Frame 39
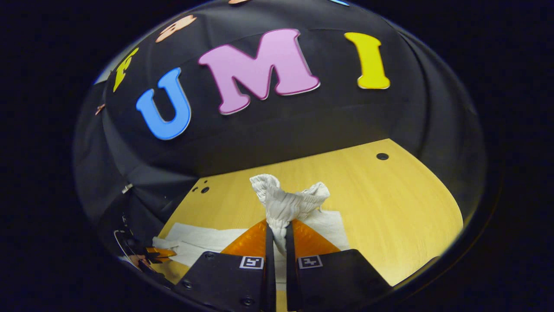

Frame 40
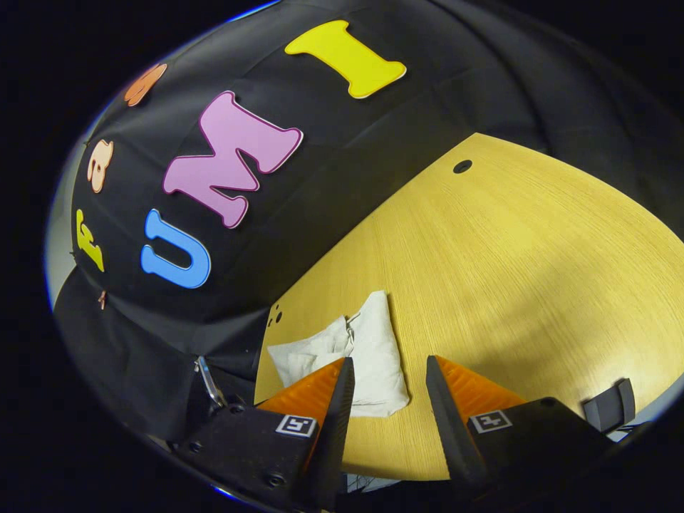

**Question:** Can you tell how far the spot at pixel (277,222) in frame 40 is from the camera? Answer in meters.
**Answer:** It's roughly 0.638 meters from the lens.

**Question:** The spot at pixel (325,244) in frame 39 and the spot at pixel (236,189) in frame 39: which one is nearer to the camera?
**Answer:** The closer one is the spot at pixel (325,244) in frame 39.

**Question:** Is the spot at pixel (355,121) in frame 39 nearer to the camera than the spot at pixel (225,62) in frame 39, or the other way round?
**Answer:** Closer: the spot at pixel (225,62) in frame 39

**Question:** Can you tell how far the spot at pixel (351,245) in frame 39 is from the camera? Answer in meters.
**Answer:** The depth is 0.208 meters.

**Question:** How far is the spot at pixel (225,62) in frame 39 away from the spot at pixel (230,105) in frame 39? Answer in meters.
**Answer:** Best guess: 0.181 meters.

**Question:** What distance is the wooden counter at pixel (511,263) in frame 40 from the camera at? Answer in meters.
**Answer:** 0.216 meters or so.

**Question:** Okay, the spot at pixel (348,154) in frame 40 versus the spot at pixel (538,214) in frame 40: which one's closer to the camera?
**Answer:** The spot at pixel (538,214) in frame 40 is the nearer one.

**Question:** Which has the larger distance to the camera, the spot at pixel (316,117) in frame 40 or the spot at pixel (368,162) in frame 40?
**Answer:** The spot at pixel (368,162) in frame 40 is the farther one.

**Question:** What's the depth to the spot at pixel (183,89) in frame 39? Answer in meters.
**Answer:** I'd say 0.361 meters.

